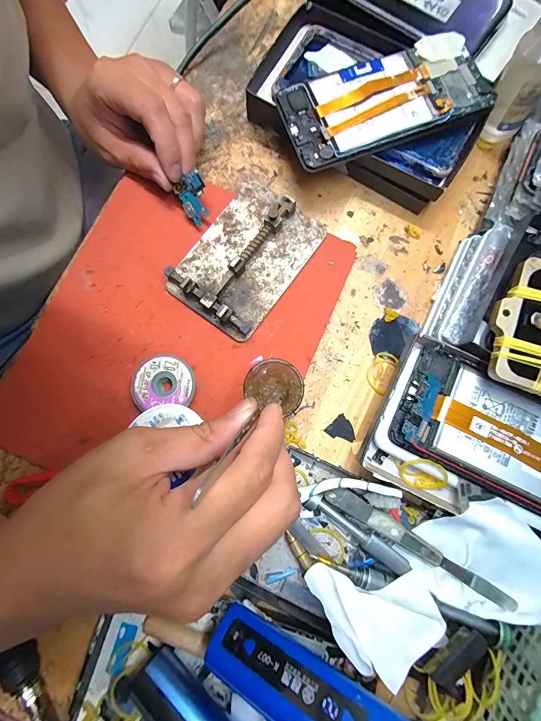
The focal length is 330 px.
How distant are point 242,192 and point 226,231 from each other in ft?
0.123

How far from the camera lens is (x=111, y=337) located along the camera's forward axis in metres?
0.252

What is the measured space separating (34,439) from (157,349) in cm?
10.9

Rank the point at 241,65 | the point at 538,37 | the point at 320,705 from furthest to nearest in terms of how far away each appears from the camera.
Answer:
the point at 241,65 → the point at 538,37 → the point at 320,705

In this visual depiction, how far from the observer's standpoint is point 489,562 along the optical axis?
8.22 inches

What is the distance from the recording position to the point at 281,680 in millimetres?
174

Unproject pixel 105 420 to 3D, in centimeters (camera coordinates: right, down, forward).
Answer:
(-12.2, 4.4, 24.2)

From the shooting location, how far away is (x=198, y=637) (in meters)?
0.215

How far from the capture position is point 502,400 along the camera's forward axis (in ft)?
0.699

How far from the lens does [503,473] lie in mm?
205

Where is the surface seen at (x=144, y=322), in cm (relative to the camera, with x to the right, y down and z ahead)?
(-9.9, -3.0, 25.5)

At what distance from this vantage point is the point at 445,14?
0.261 meters

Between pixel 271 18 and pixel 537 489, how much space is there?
0.442 metres

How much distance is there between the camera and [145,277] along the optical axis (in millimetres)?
260

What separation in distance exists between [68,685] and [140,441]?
0.205m

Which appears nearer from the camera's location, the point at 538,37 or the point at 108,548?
the point at 108,548

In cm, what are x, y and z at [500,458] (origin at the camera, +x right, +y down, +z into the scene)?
(14.5, 6.2, 20.6)

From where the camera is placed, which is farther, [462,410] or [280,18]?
[280,18]

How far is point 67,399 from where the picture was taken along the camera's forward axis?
24.5 cm

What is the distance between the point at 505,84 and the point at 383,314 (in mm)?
201

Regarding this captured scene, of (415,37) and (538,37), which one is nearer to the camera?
(538,37)

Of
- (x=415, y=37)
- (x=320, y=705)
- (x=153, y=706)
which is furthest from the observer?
(x=415, y=37)

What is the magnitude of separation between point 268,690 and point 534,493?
0.191 metres
